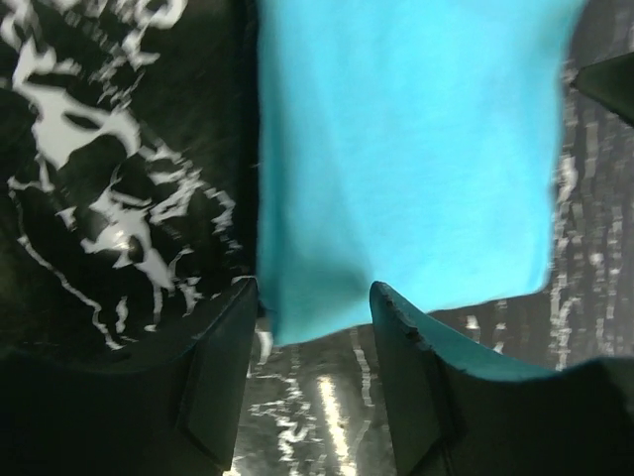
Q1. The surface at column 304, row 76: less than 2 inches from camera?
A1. No.

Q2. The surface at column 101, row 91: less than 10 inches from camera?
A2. Yes.

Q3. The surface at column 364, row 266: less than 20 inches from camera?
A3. Yes.

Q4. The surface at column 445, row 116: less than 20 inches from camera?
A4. Yes.

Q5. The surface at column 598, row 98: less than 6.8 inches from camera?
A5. No.

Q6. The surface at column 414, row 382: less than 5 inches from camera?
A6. Yes.

